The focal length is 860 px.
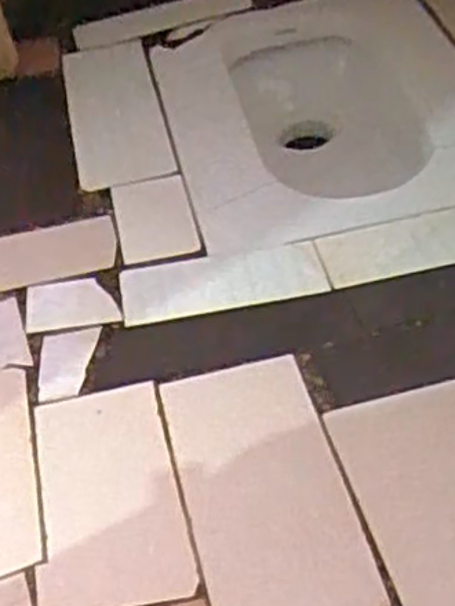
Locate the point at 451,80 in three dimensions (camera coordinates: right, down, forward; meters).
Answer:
(0.345, -0.341, 1.354)

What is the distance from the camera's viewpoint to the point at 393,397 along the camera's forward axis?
2.538ft

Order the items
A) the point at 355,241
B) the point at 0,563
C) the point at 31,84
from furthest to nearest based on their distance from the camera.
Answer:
1. the point at 31,84
2. the point at 355,241
3. the point at 0,563

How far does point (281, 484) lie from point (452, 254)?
34.0 cm

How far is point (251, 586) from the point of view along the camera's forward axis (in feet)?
2.11

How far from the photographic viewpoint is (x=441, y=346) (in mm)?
812

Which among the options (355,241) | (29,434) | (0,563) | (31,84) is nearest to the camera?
(0,563)

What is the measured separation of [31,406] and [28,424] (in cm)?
1.7

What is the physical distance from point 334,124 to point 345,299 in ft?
1.86

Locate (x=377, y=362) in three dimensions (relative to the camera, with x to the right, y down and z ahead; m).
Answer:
(0.140, 0.056, 0.803)

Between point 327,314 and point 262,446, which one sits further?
point 327,314

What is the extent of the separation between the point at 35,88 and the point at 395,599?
0.91m

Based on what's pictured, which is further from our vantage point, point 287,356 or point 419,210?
point 419,210

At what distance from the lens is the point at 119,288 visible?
93.7 centimetres

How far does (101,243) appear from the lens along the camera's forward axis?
1029 millimetres

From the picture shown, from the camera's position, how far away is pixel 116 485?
2.400ft

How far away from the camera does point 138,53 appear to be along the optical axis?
1342mm

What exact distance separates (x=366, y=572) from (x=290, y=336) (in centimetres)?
27.3

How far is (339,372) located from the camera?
796 millimetres

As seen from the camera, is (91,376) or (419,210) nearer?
(91,376)

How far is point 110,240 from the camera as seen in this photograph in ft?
3.42

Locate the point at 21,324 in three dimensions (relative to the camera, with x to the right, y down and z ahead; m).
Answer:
(-0.216, 0.023, 0.914)

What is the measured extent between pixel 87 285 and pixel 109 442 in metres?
0.23
